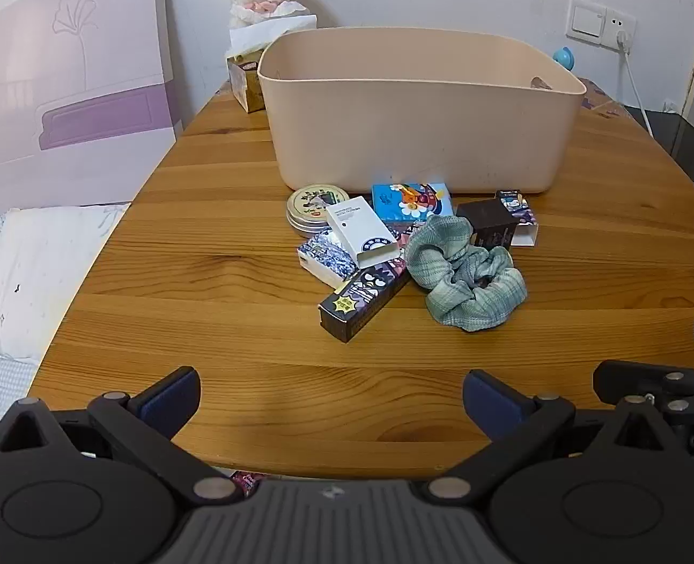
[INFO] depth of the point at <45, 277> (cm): 69.3
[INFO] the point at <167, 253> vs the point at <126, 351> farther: point at <167, 253>
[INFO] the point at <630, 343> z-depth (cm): 24.7
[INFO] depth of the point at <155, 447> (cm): 7.0
